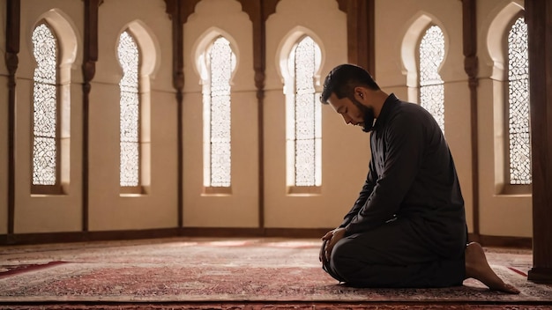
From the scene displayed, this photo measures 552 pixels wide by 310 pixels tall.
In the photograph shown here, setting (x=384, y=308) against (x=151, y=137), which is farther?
(x=151, y=137)

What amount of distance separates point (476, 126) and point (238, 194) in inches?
175

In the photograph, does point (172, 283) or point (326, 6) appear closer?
point (172, 283)

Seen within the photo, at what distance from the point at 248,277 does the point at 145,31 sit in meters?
8.33

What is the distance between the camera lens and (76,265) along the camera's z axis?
24.3ft

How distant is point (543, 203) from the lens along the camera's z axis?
17.8ft

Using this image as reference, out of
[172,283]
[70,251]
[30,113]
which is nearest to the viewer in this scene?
[172,283]

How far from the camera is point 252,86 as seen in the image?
13.2m

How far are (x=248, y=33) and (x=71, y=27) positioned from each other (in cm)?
311

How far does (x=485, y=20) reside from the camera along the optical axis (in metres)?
11.3

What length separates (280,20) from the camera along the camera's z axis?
43.2 feet

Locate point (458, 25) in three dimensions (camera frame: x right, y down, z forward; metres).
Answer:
(2.92, -2.08, 11.62)

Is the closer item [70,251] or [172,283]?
[172,283]

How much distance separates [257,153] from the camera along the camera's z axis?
520 inches

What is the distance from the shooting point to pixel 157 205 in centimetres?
1324

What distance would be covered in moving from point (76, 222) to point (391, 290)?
27.2 feet

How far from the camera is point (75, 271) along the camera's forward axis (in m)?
6.66

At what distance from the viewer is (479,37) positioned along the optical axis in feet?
37.2

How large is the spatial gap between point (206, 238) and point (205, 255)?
13.0 feet

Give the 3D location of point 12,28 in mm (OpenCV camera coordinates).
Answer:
(-4175, -2007, 11516)

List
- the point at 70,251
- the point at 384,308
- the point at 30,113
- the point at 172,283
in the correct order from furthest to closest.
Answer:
1. the point at 30,113
2. the point at 70,251
3. the point at 172,283
4. the point at 384,308

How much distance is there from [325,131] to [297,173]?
3.54ft

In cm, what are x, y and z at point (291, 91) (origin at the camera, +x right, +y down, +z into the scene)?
(28, -118, 1339)
